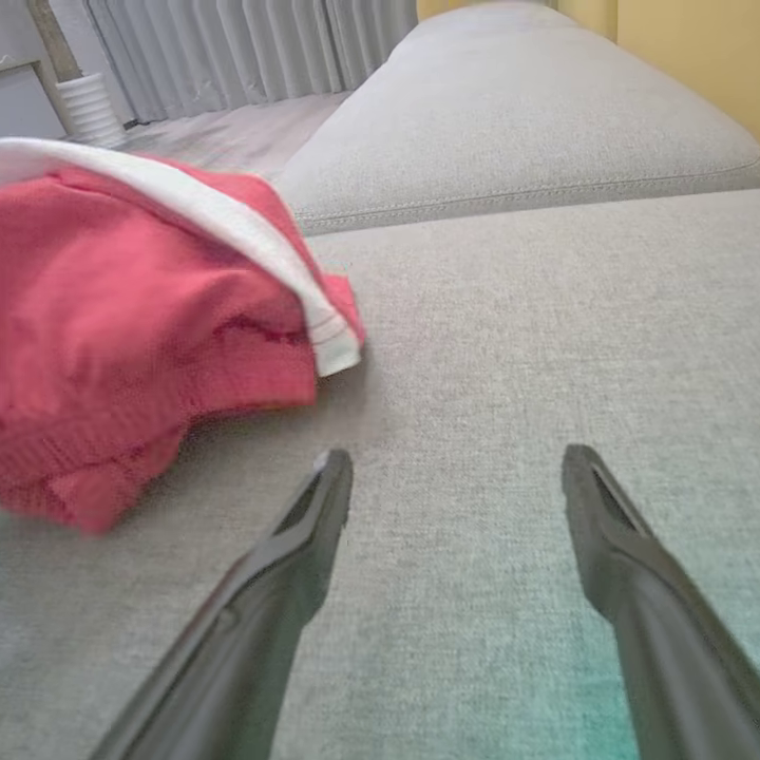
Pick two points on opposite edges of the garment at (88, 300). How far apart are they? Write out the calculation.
Real size ≈ 11.4 cm
Endpoints: (49, 517), (116, 152)
Size in the image = √((116 - 49)² + (517 - 152)²) = 371 px
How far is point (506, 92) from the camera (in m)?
0.659
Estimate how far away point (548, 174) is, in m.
0.491
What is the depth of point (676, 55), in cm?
80.8
